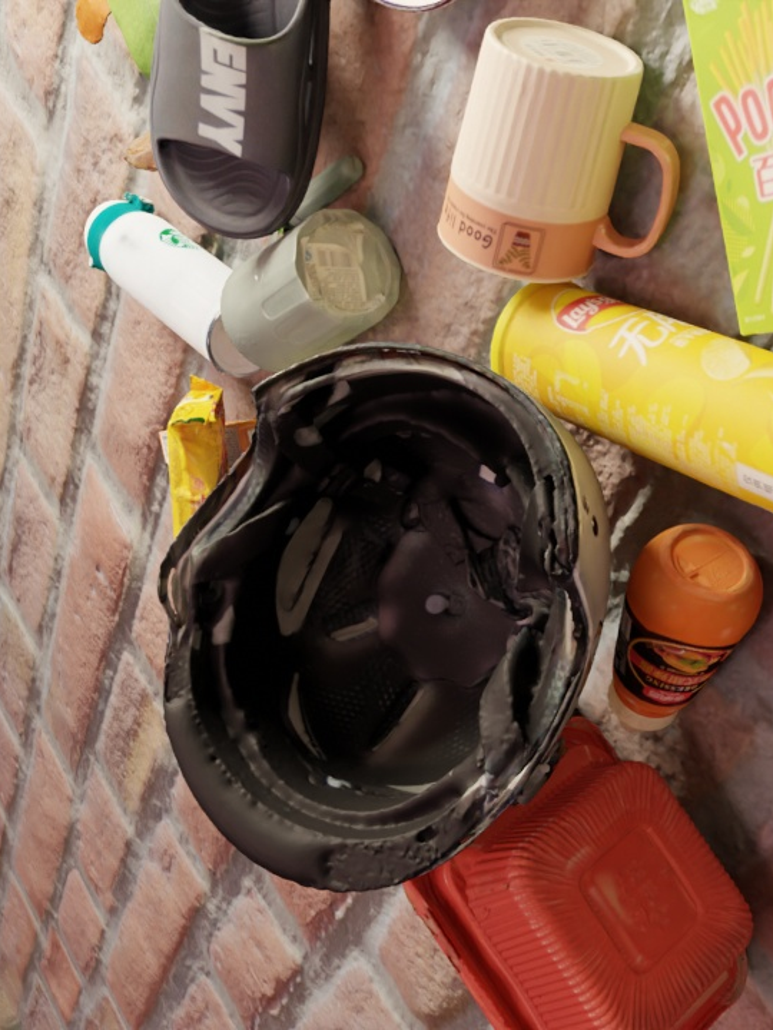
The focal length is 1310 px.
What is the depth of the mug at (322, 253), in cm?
86.6
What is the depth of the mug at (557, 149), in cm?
65.2
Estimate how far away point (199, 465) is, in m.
0.991
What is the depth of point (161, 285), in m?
0.990
